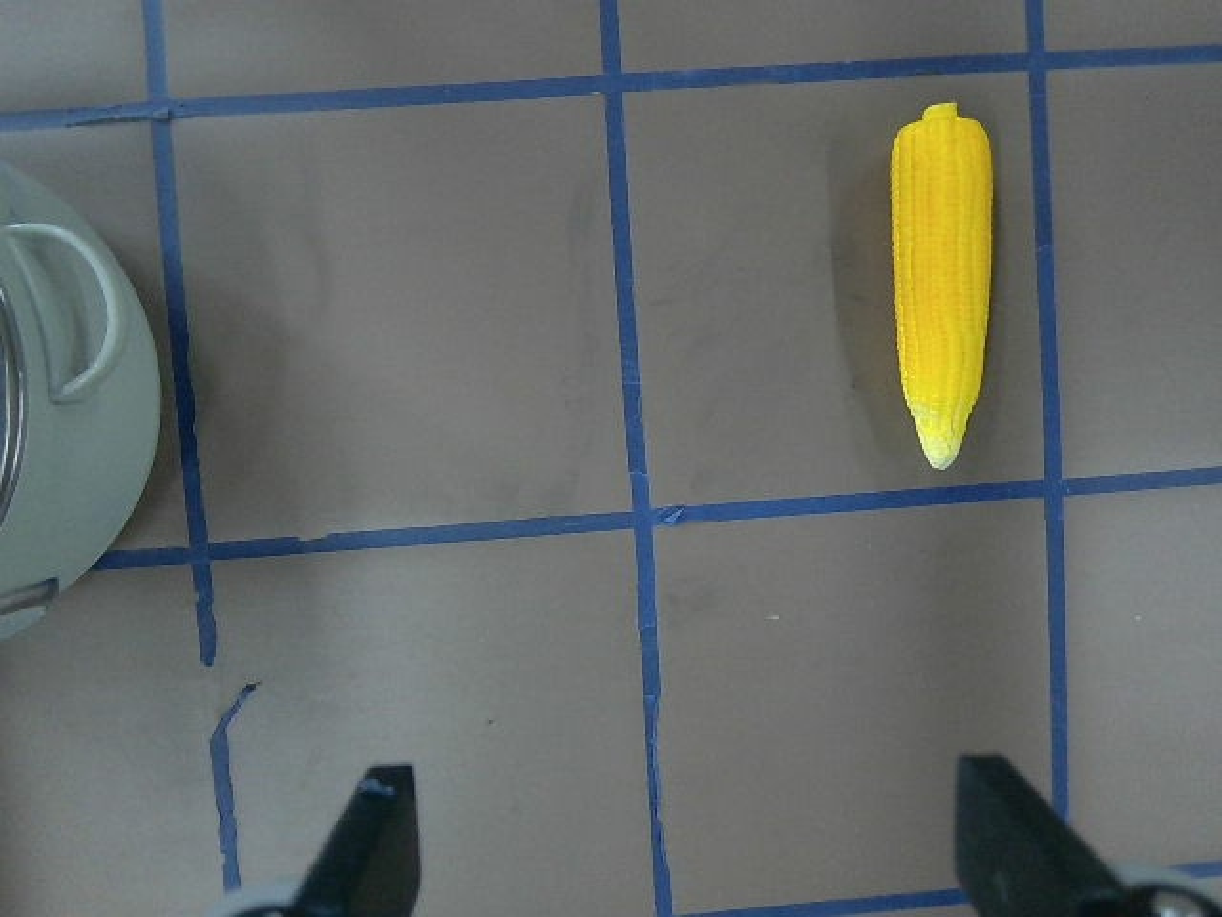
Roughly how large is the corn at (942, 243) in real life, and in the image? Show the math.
True size ≈ 18.8 cm
Opposite edges: (942, 104), (942, 469)
Size in the image = 469 - 104 = 365 px
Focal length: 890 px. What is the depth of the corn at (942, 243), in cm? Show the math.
Distance from the camera = focal length · true size / size in the image = 890 · 18.8 / 365 = 45.8 cm
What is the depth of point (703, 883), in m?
0.51
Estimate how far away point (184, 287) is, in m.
0.47
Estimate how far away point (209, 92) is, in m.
0.47
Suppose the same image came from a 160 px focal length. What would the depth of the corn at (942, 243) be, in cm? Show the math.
Distance from the camera = focal length · true size / size in the image = 160 · 18.8 / 365 = 8.2 cm
